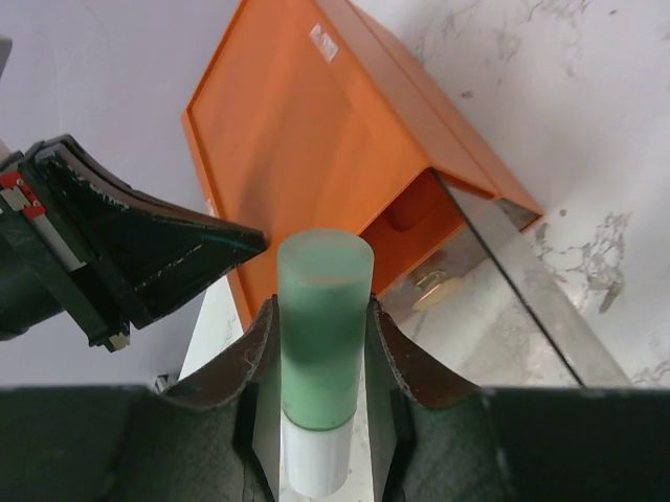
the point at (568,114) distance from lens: 27.4 cm.
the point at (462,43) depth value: 33.7 cm.
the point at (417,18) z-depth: 37.4 cm.
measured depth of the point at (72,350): 60.6 cm.
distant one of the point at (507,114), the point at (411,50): The point at (411,50).
